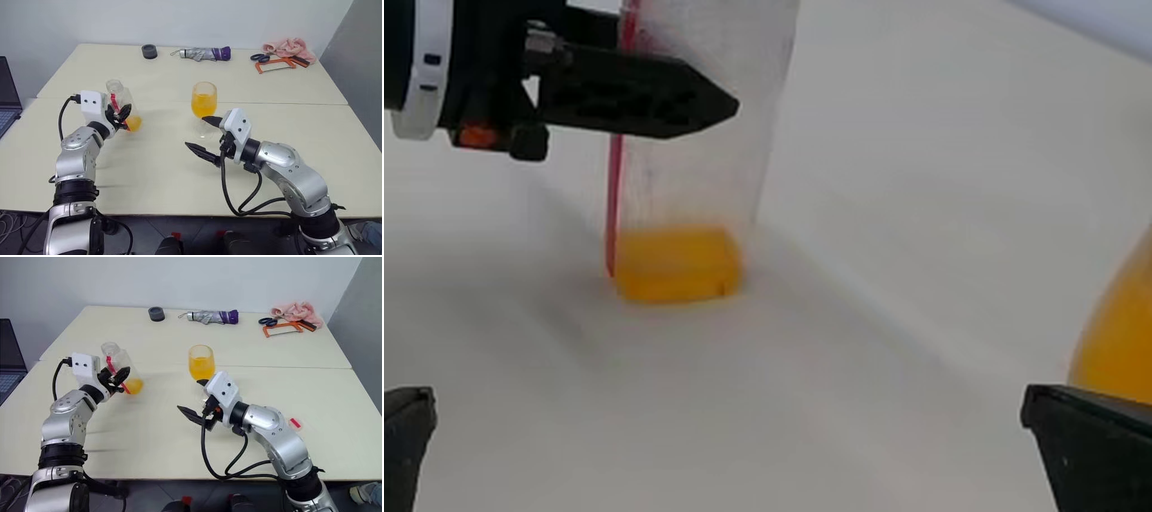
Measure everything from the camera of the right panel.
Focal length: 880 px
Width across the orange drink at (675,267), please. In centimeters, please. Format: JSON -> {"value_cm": 3.2}
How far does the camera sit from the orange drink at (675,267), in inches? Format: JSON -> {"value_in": 14.5}
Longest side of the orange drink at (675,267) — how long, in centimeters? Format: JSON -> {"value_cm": 5.4}
